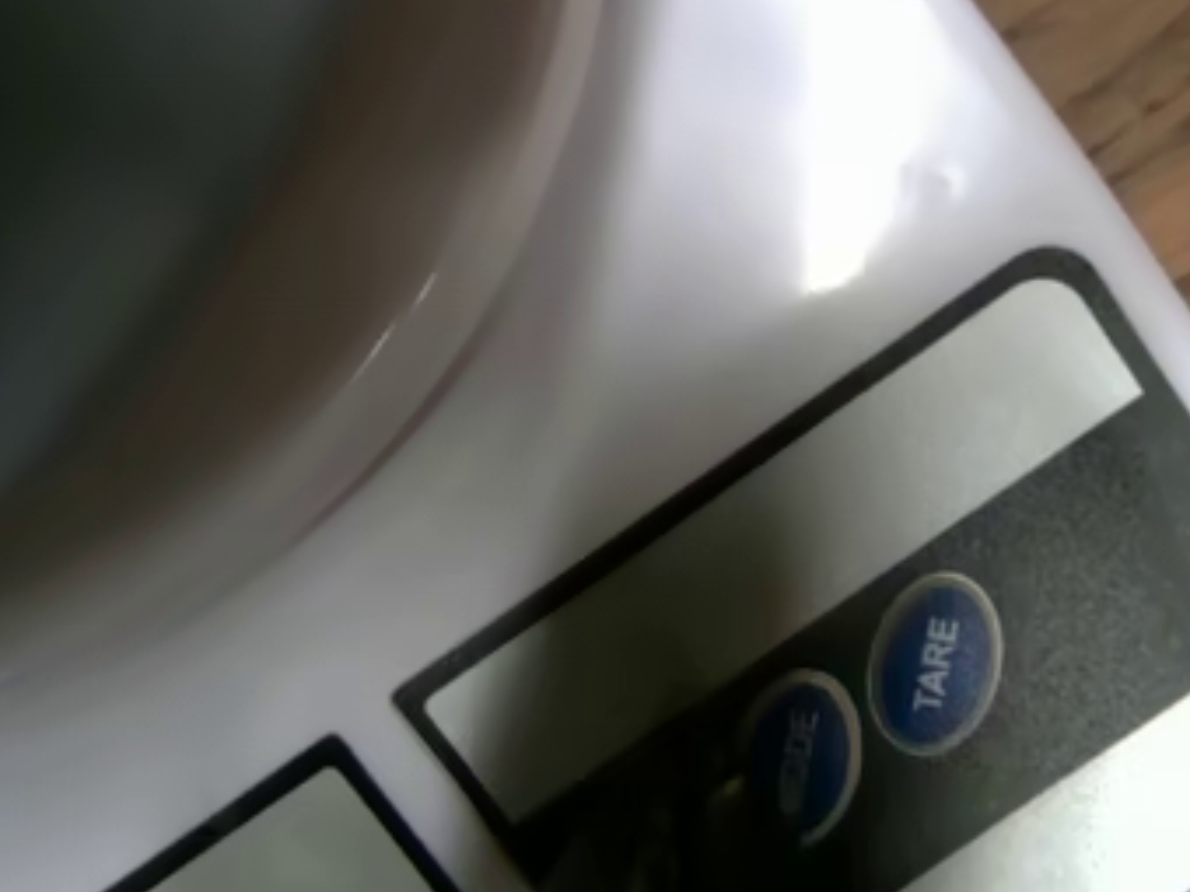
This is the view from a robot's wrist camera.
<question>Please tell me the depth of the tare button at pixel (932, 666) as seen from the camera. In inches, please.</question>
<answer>3.8 inches.</answer>
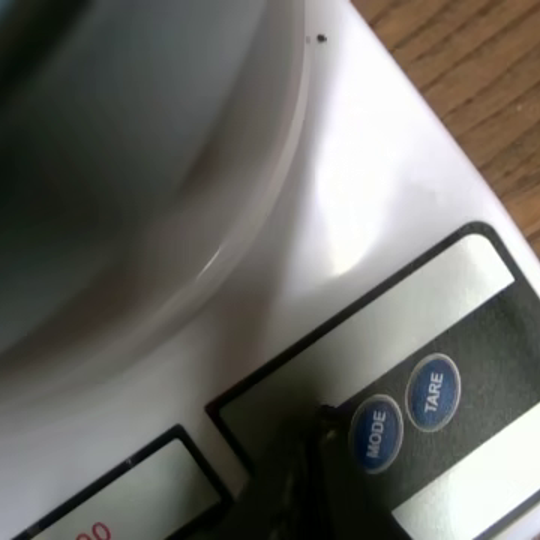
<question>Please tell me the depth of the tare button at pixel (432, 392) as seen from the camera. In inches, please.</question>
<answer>3.9 inches.</answer>
